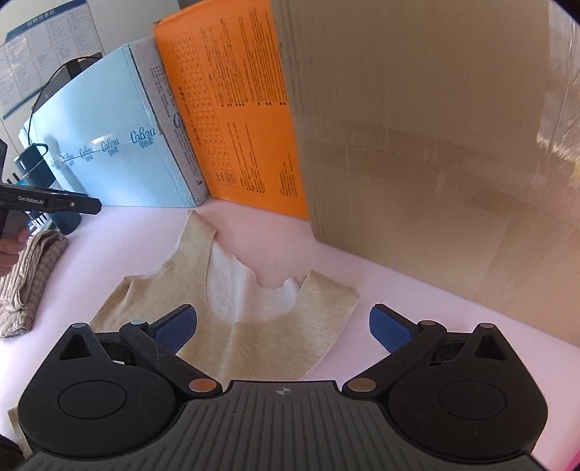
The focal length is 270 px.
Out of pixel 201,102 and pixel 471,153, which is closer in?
pixel 471,153

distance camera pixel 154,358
2.6 inches

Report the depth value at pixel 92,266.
14.7 inches

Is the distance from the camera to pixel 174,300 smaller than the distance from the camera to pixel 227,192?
yes

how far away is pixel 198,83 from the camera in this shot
10.6 inches

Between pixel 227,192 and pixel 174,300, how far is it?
7.0 inches

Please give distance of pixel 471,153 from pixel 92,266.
20.0 inches

